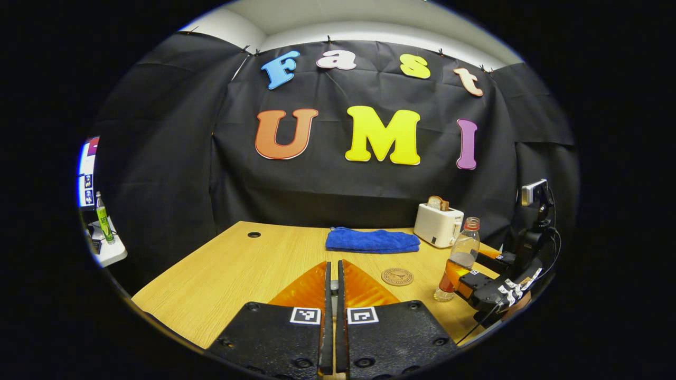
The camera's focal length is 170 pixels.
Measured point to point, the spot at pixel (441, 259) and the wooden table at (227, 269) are 0.645 metres apart.
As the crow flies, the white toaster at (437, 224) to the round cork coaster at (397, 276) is 0.289 metres.
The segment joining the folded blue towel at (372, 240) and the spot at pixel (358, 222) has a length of 0.176 metres.
